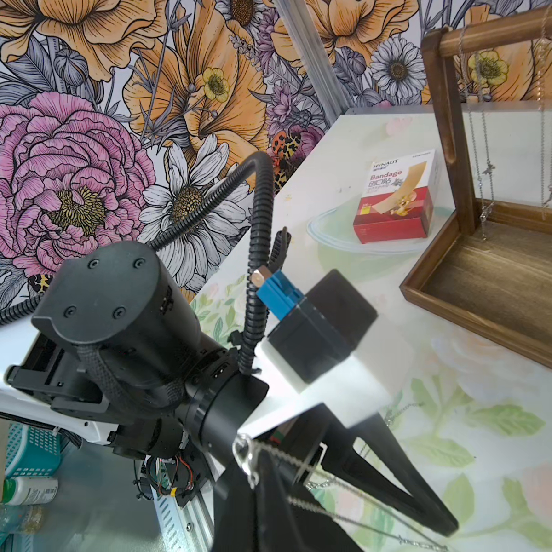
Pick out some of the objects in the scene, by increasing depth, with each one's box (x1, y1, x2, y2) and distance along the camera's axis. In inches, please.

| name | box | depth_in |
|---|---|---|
| red bandage box | [353, 150, 441, 243] | 18.8 |
| white bottle | [2, 477, 58, 505] | 25.3 |

